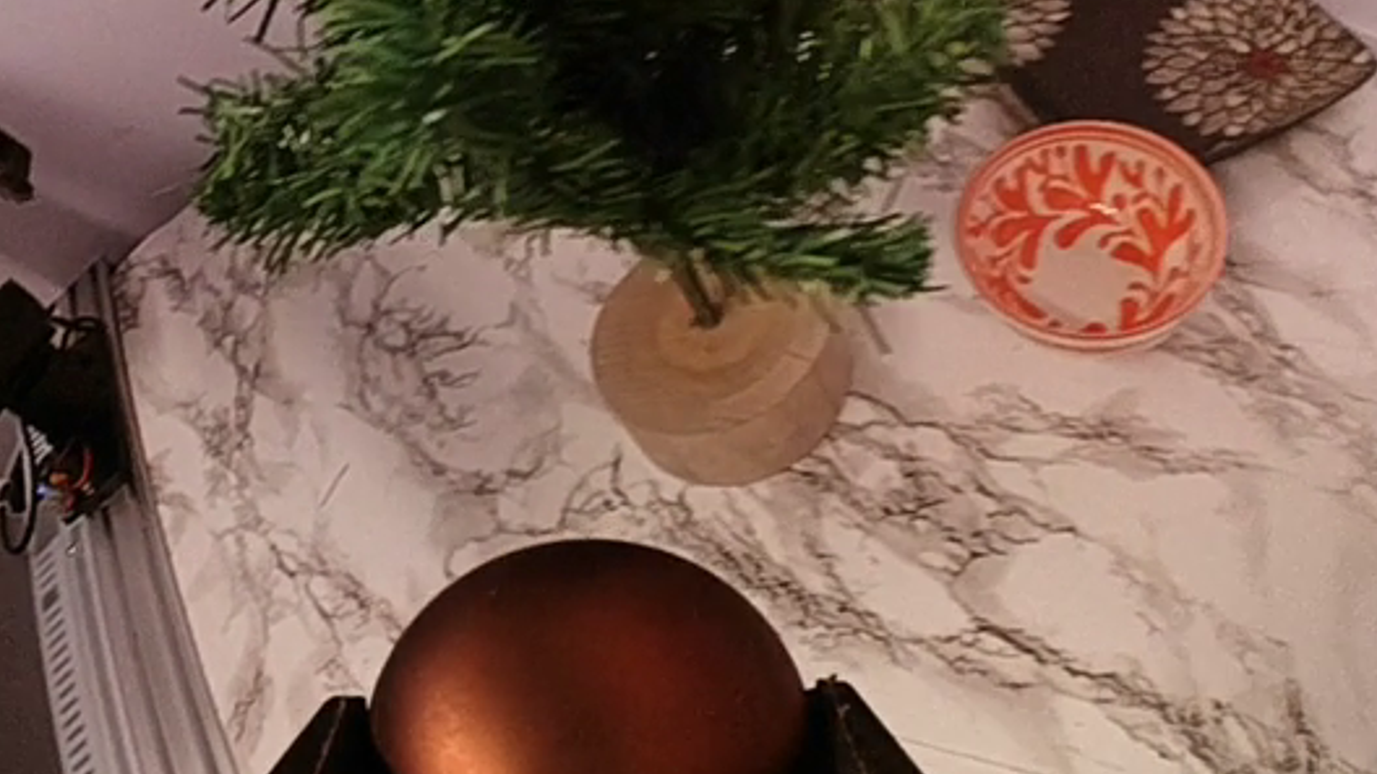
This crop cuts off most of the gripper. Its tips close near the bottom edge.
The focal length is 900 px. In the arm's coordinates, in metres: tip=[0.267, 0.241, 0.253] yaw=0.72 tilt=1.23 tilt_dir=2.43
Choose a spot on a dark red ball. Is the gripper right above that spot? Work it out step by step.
Dark red ball: at (590, 710)
Going straight down, the gripper lands at: (587, 740)
Gap right in the image ≈ 0.009 m
Gap up in the image ≈ -0.004 m
Image right, in the arm's axes = (cos(yaw), sin(yaw)) = (cos(0.72), sin(0.72)) = (0.752, 0.659)
Image up, in the arm's axes = (-sin(yaw), cos(yaw)) = (-0.659, 0.752)
Move = gap right · image right + gap up · image up = 0.009 · (0.752, 0.659) + (-0.004) · (-0.659, 0.752) = (0.009, 0.003) m
Target = tip + move = (0.267, 0.241) + (0.009, 0.003) = (0.276, 0.244) m
Length of the move = √(0.009² + 0.003²) = 0.009 m
Lined up (within 0.02 m)? 0.009 < 0.02, so yes
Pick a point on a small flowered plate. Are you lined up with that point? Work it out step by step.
Small flowered plate: at (1088, 238)
Going straight down, the gripper lands at: (587, 740)
Gap right in the image ≈ 0.158 m
Gap up in the image ≈ 0.231 m
Image right, in the arm's axes = (cos(yaw), sin(yaw)) = (cos(0.72), sin(0.72)) = (0.752, 0.659)
Image up, in the arm's axes = (-sin(yaw), cos(yaw)) = (-0.659, 0.752)
Move = gap right · image right + gap up · image up = 0.158 · (0.752, 0.659) + 0.231 · (-0.659, 0.752) = (-0.033, 0.278) m
Target = tip + move = (0.267, 0.241) + (-0.033, 0.278) = (0.234, 0.519) m
Length of the move = √((-0.033)² + 0.278²) = 0.280 m
Lined up (within 0.02 m)? 0.280 ≥ 0.02, so no
